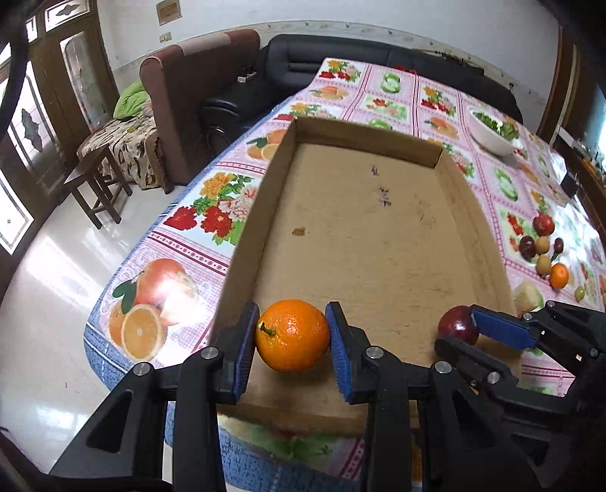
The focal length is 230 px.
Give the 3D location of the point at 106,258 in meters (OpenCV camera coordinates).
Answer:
(-1.194, 0.068, 1.158)

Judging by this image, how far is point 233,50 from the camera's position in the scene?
106.7 cm

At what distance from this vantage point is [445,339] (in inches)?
4.08

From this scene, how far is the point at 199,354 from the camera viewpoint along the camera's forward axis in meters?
0.074

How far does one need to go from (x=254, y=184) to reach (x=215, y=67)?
4.401ft

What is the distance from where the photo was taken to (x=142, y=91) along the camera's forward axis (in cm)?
153.1

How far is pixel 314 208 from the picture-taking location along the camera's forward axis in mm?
213

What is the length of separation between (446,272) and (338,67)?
532mm

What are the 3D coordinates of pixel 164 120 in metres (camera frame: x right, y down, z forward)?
(-0.700, -0.700, 1.008)

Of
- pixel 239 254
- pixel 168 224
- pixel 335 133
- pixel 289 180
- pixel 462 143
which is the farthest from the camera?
pixel 462 143

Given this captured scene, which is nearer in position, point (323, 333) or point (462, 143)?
point (323, 333)

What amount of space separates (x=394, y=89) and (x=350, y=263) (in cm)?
48.1

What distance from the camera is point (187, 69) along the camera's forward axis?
865 mm

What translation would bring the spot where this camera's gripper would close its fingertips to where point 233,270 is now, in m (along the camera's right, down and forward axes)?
(-0.035, -0.022, 0.006)

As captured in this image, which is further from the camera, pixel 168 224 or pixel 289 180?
pixel 289 180

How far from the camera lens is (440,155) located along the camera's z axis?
24.5 cm

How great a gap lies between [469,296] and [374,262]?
0.314ft

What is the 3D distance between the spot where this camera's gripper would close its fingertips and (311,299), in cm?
3.5

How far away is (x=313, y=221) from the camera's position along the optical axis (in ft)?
0.666

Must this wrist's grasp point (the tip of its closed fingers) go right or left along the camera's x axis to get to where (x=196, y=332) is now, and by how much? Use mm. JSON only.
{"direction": "left", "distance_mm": 67}

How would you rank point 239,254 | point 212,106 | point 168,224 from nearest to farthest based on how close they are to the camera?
point 239,254 → point 168,224 → point 212,106

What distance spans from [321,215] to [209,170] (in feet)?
0.499

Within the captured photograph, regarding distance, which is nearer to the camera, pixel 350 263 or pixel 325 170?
pixel 350 263

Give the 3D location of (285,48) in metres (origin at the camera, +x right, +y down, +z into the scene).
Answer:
(-0.040, -1.323, 1.129)

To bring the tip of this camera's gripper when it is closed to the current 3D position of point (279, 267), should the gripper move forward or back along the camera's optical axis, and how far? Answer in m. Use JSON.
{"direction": "forward", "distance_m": 0.047}

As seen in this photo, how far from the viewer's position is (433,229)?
19.9 centimetres

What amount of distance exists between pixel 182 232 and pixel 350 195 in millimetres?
166
